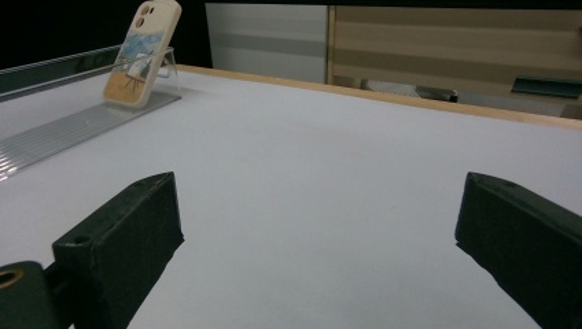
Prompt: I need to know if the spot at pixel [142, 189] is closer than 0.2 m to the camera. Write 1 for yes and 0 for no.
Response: 1

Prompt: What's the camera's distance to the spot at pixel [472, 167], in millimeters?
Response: 283 mm.

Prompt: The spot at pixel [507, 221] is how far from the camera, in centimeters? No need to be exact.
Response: 8 cm.

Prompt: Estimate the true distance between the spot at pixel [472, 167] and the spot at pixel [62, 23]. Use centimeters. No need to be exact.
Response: 136 cm.

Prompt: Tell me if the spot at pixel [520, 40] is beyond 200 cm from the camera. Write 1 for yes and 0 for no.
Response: 0

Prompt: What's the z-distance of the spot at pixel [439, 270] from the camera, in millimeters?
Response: 189 mm.

